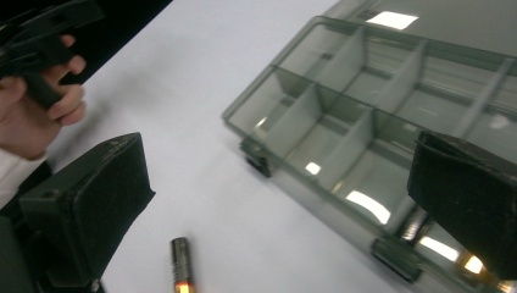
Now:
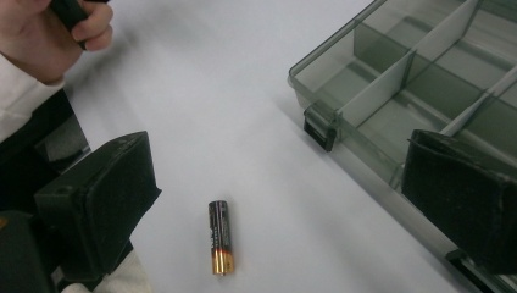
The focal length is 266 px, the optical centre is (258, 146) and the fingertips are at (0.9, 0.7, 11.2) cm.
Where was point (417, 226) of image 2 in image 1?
[347, 229]
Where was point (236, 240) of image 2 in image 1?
[197, 271]
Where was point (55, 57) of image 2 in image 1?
[36, 136]
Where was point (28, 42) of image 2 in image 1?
[10, 127]
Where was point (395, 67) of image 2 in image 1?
[305, 98]
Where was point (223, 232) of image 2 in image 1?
[183, 266]
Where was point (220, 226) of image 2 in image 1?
[180, 261]
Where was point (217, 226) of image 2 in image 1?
[177, 262]
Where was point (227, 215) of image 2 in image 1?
[187, 249]
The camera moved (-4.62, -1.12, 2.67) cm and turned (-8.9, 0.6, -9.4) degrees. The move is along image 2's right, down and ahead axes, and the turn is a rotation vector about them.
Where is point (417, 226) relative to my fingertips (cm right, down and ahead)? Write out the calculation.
Match in image 1: (347, 229)
Lens distortion: small
Corrected for the turn = (347, 229) rotated by (8.9, -0.6, 9.4) degrees = (330, 198)
Parallax in x = 330 - 417 = -87 px
Pixels from centre = 330 - 258 = 72 px
Depth = (focal length * move right - pixels from centre * move ahead) / parallax = (266 * (-4.62) - 72 * 2.67) / (-87) = (-1228.92 - 192.24) / (-87) = -1421.16 / (-87) = 16.3 cm
Right of the camera: about 9.9 cm
Down from the camera: about 5.0 cm
From the fingertips = (right, down, depth) - fingertips = (9.9, 5.0, 16.3) - (0.9, 0.7, 11.2) = (9.0, 4.3, 5.1) cm
Between the fingers? no
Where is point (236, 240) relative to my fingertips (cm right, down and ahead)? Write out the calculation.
Match in image 1: (197, 271)
Lens distortion: small
Corrected for the turn = (197, 271) rotated by (8.9, -0.6, 9.4) degrees = (182, 213)
Parallax in x = 182 - 236 = -54 px
Pixels from centre = 182 - 258 = -76 px
Depth = (focal length * move right - pixels from centre * move ahead) / parallax = (266 * (-4.62) - (-76) * 2.67) / (-54) = (-1228.92 - (-202.92)) / (-54) = -1026 / (-54) = 19.0 cm
Right of the camera = (x - centre x) * depth / focal length = (236 - 258) * 19.0 / 266 = -1.6 cm
Down from the camera = (y - centre y) * depth / focal length = (240 - 146) * 19.0 / 266 = 6.7 cm
From the fingertips = (right, down, depth) - fingertips = (-1.6, 6.7, 19.0) - (0.9, 0.7, 11.2) = (-2.5, 6.0, 7.8) cm
Between the fingers? no
